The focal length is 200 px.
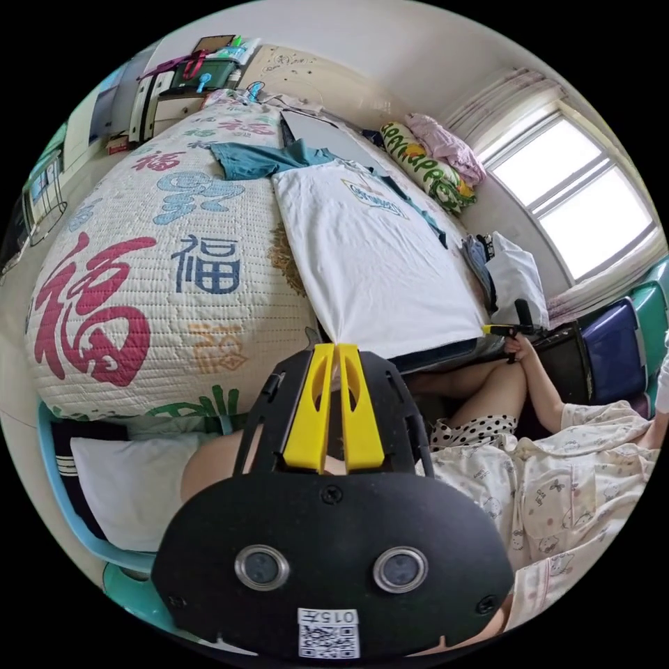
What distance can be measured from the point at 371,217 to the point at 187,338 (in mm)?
665

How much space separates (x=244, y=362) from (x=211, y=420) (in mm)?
429

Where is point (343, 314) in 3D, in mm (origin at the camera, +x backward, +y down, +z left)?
(-403, -56, -17)

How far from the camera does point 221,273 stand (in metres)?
0.299

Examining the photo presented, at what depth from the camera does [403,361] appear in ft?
1.672

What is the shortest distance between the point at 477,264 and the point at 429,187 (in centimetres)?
140.5

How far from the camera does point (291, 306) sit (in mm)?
355

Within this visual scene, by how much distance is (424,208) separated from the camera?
1220 mm

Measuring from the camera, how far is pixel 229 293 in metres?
0.297

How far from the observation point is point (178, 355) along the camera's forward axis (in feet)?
0.837

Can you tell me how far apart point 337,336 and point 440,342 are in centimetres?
40.2

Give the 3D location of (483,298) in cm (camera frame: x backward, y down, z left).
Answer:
(-106.0, -28.3, -97.4)

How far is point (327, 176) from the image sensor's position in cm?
60.2

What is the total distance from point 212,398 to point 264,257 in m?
0.319

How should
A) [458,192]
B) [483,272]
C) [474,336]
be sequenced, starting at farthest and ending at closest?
[458,192] → [483,272] → [474,336]

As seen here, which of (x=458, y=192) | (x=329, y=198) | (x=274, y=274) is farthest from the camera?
(x=458, y=192)

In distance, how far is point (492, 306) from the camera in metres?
1.000

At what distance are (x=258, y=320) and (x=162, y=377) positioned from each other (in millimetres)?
205

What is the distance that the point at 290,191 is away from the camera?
18.66 inches

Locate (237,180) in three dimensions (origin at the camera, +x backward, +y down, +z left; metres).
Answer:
(-0.419, -0.478, 0.294)

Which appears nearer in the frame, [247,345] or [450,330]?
[247,345]

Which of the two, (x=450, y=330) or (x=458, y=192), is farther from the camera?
(x=458, y=192)

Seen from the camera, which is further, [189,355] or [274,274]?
[274,274]
